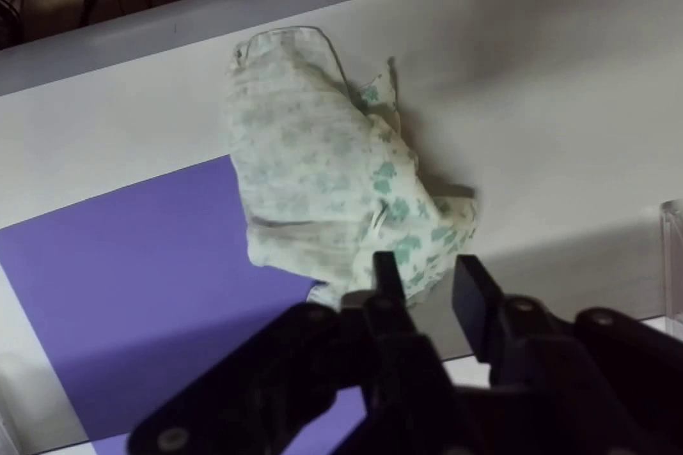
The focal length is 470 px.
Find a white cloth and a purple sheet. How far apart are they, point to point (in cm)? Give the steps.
White cloth: at (315, 153), depth ≈ 36.7 cm
Purple sheet: at (136, 275), depth ≈ 40.0 cm
Gap in the image plane ≈ 18.3 cm
Depth gap = 40.0 − 36.7 = 3.3 cm
Distance = √(gap in the image plane² + depth gap²) = √(18.3² + 3.3²) = 18.6 cm
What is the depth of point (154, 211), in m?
0.389
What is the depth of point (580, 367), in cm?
9.5
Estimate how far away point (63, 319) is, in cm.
40.6
